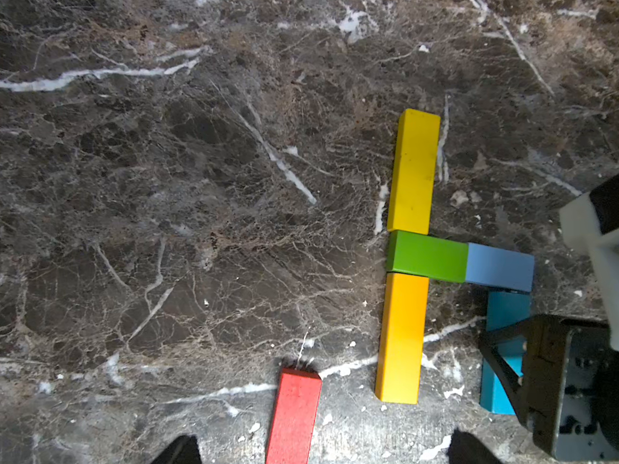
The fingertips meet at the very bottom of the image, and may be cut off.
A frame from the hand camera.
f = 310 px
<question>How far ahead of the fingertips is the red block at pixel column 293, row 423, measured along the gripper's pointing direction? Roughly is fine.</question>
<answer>In the pointing direction, the distance still to close between the jaws and the red block at pixel column 293, row 423 is 9cm.</answer>
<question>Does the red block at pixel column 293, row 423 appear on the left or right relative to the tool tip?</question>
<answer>Measured against the claw, the red block at pixel column 293, row 423 lies left.</answer>
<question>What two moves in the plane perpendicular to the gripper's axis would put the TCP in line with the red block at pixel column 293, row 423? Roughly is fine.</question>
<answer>The sideways and vertical offset from the gripper's axis to the red block at pixel column 293, row 423 is 2cm left and 10cm down.</answer>
